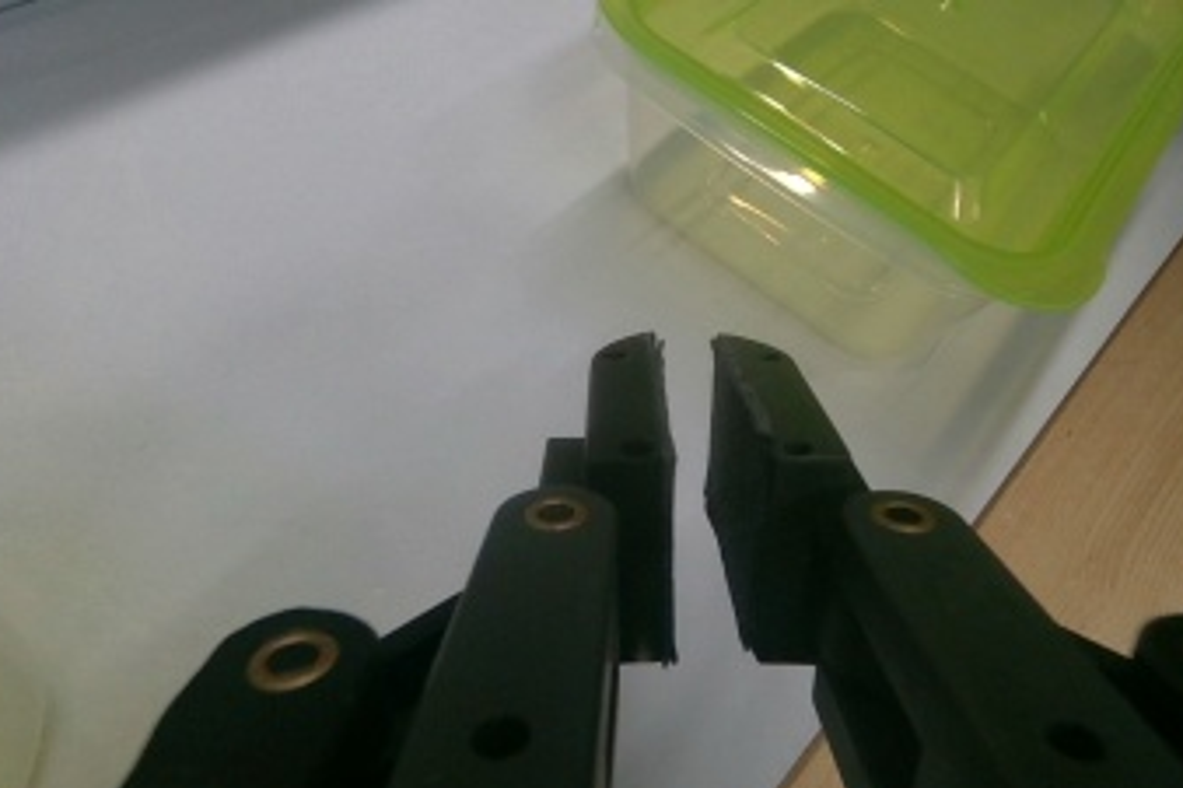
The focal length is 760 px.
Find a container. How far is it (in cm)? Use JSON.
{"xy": [897, 148], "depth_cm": 21.9}
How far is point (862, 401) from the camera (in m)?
0.177
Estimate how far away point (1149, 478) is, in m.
0.200
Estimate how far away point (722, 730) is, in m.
0.135
